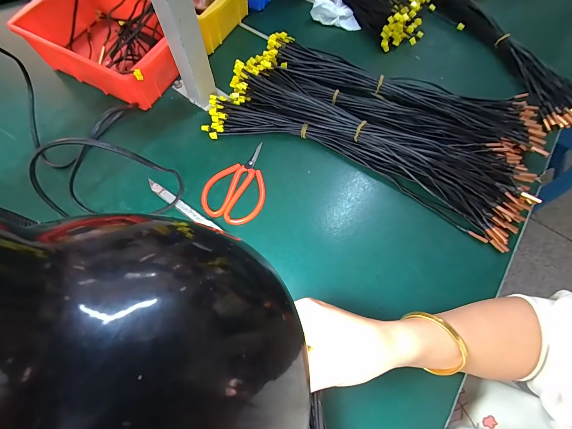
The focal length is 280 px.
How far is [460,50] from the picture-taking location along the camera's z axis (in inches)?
18.31

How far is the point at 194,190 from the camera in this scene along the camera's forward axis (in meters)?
0.35

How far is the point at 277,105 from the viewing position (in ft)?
1.24

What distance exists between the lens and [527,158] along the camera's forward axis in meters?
0.37

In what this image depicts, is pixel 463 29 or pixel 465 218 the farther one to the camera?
pixel 463 29

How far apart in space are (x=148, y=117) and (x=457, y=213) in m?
0.43

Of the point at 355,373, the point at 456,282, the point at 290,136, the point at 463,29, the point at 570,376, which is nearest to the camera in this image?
the point at 355,373

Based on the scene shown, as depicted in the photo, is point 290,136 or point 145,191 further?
point 290,136

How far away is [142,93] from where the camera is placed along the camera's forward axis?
0.37 metres

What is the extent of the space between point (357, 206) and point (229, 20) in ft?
1.17

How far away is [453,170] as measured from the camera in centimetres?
33.5

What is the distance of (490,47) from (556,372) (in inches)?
18.87

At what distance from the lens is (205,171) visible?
0.36m

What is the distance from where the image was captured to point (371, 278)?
0.32 meters

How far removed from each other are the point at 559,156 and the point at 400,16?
3.096ft

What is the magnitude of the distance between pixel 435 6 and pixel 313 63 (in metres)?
0.24

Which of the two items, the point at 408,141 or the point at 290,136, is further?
the point at 290,136

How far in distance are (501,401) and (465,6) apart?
0.57 m

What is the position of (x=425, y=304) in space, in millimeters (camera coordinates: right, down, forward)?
(154, 99, 314)

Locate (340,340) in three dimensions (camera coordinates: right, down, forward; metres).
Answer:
(0.041, 0.094, 0.211)

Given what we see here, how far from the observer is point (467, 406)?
1.078 ft

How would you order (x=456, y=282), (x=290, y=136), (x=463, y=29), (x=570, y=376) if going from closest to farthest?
(x=570, y=376), (x=456, y=282), (x=290, y=136), (x=463, y=29)

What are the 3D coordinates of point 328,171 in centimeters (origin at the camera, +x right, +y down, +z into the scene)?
(5.6, -5.6, 36.8)
